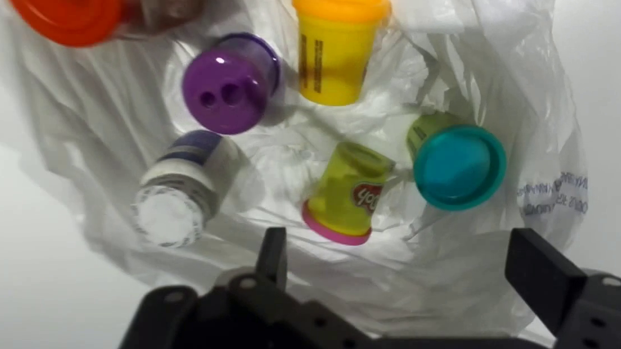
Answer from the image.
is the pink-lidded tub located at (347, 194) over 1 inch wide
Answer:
Yes.
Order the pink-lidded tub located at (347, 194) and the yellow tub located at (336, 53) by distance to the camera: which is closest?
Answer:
The yellow tub.
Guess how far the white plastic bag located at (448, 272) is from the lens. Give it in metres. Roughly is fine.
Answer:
0.30 metres.
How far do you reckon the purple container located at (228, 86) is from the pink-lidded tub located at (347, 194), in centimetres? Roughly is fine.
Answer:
10 centimetres.
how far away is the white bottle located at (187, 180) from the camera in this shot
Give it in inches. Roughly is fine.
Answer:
9 inches.
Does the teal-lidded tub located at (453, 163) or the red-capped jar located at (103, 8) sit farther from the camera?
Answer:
The teal-lidded tub.
